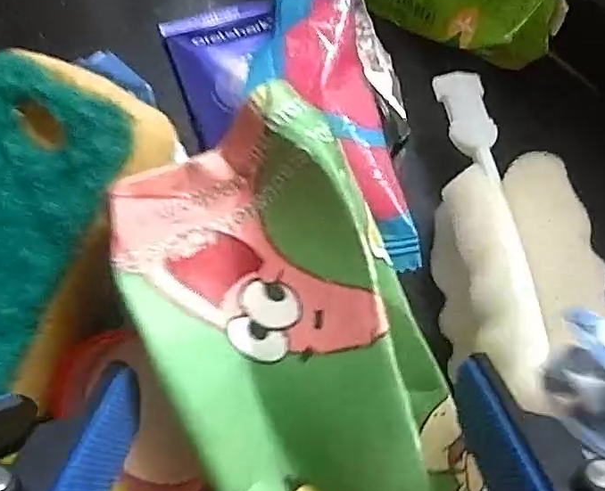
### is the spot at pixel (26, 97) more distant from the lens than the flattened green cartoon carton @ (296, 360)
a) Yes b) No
a

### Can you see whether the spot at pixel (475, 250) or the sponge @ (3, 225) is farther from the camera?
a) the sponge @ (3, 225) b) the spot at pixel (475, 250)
b

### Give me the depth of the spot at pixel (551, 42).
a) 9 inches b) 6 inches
a

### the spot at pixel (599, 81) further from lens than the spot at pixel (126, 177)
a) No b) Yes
b

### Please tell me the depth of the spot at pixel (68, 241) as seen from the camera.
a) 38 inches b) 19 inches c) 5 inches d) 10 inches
c

